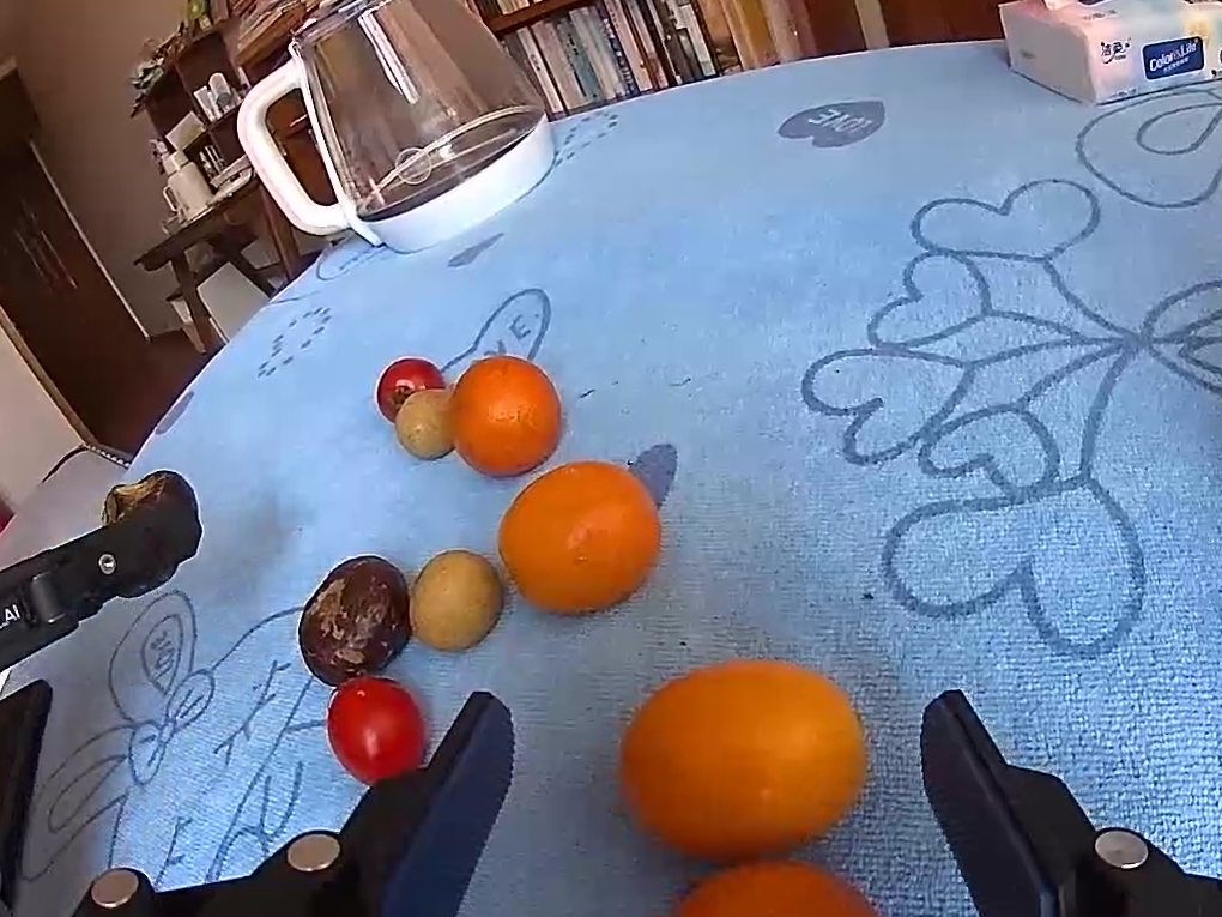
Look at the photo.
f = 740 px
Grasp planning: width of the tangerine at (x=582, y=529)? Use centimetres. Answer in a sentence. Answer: The tangerine at (x=582, y=529) is approximately 4.1 centimetres in width.
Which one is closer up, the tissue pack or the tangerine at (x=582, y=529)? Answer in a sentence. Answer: When the tissue pack and the tangerine at (x=582, y=529) are compared by distance to the camera, the closer is the tangerine.
